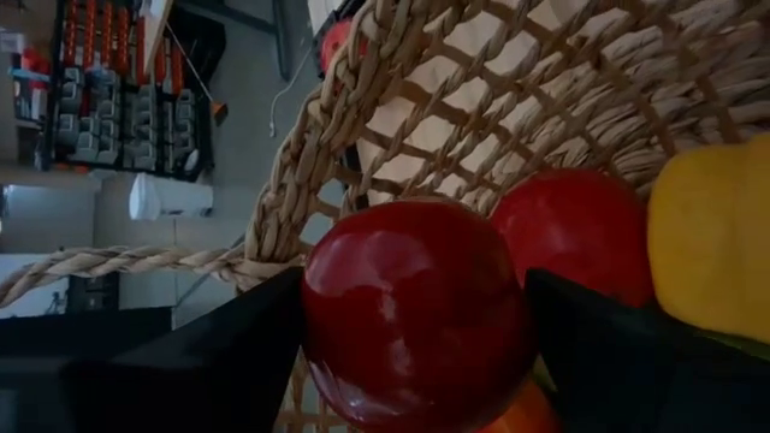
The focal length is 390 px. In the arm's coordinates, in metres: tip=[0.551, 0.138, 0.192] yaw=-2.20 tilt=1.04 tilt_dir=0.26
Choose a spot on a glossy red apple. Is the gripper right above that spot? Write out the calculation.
Glossy red apple: pixel (414, 314)
Going straight down, the gripper lands at: (424, 288)
Gap right in the image ≈ 0.018 m, ignoring height (the point only appears left of the landing spot because of the viewpoint)
Gap up in the image ≈ -0.007 m
Image right, in the arm's axes = (cos(yaw), sin(yaw)) = (cos(-2.20), sin(-2.20)) = (-0.589, -0.808)
Image up, in the arm's axes = (-sin(yaw), cos(yaw)) = (0.808, -0.589)
Move = gap right · image right + gap up · image up = 0.018 · (-0.589, -0.808) + (-0.007) · (0.808, -0.589) = (-0.016, -0.010) m
Goal = tip + move = (0.551, 0.138) + (-0.016, -0.010) = (0.535, 0.128) m
Distance to move = √((-0.016)² + (-0.010)²) = 0.019 m
Lined up (within 0.02 m)? 0.019 < 0.02, so yes
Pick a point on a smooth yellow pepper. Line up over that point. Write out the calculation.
Smooth yellow pepper: pixel (712, 235)
Going straight down, the gripper lands at: (424, 288)
Gap right in the image ≈ 0.042 m
Gap up in the image ≈ 0.020 m
Image right, in the arm's axes = (cos(yaw), sin(yaw)) = (cos(-2.20), sin(-2.20)) = (-0.589, -0.808)
Image up, in the arm's axes = (-sin(yaw), cos(yaw)) = (0.808, -0.589)
Move = gap right · image right + gap up · image up = 0.042 · (-0.589, -0.808) + 0.020 · (0.808, -0.589) = (-0.009, -0.046) m
Goal = tip + move = (0.551, 0.138) + (-0.009, -0.046) = (0.542, 0.092) m
Distance to move = √((-0.009)² + (-0.046)²) = 0.047 m
Lined up before moving (within 0.02 m)? 0.047 ≥ 0.02, so no
